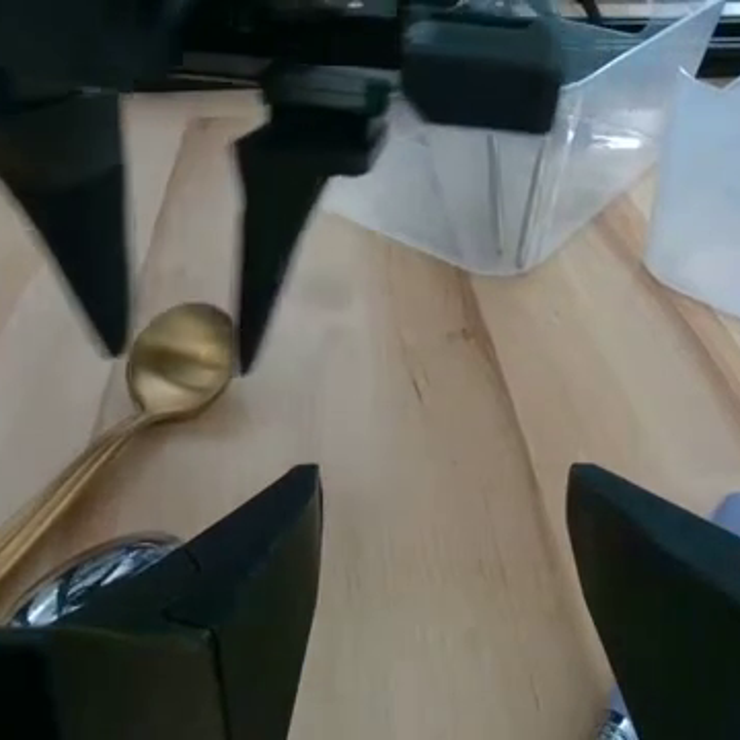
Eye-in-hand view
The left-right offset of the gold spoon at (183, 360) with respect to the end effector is 0.078 m left.
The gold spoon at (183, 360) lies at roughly 0.215 m from the camera.
